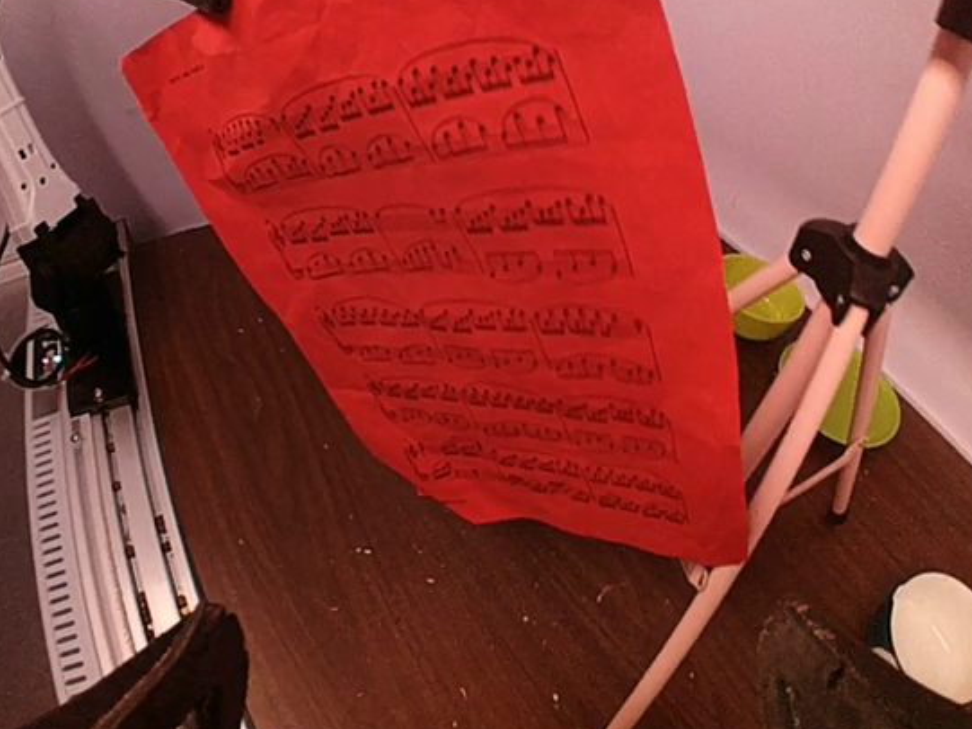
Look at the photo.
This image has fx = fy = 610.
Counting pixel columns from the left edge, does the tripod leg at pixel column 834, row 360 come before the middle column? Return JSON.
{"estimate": "no"}
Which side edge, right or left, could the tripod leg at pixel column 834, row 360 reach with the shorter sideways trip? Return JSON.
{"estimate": "right"}
